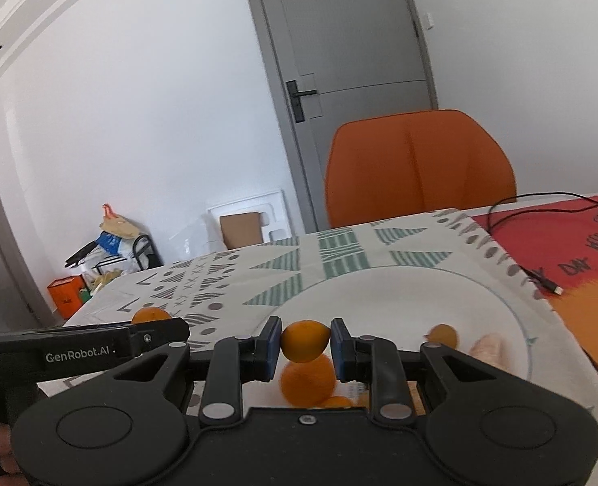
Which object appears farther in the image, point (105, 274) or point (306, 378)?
point (105, 274)

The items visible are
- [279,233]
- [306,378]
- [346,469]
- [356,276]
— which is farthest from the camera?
[279,233]

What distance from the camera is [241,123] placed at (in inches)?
60.78

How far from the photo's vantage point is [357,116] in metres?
1.49

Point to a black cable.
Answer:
[543, 280]

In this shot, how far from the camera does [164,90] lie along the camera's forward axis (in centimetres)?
147.0

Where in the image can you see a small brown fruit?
(443, 335)

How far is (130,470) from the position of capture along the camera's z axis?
1.34 inches

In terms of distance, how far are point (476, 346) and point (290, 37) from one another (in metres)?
1.65

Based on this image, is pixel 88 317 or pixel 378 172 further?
pixel 378 172

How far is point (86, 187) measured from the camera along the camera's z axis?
1.71 metres

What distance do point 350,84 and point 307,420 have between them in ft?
5.39

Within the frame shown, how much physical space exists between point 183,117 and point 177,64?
32.7 cm

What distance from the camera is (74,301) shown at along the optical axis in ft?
6.24

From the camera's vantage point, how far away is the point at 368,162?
66.8 centimetres

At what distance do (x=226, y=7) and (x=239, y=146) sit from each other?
0.85m

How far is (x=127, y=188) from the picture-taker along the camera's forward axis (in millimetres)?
1708

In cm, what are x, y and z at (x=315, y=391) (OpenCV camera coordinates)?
(1.0, 9.5, 17.8)

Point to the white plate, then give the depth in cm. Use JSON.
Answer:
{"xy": [401, 296], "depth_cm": 25.4}

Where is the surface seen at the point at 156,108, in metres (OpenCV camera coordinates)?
(-0.843, -0.795, 1.515)

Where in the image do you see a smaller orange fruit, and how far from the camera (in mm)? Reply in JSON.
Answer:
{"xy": [304, 341], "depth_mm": 118}
